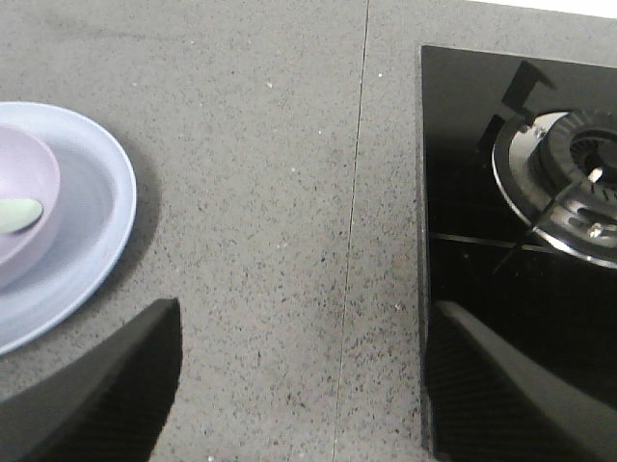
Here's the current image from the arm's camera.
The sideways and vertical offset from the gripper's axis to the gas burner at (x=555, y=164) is 0.201 m right and 0.031 m down.
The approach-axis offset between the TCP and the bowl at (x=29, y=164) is 0.246 m.
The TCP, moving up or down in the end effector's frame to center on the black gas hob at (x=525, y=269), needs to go 0.100 m down.
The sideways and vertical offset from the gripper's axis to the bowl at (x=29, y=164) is 0.203 m left and 0.023 m down.
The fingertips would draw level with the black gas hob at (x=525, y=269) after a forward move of 0.224 m.
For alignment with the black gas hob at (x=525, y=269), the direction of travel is right.
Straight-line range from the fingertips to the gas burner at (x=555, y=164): 0.340 m.
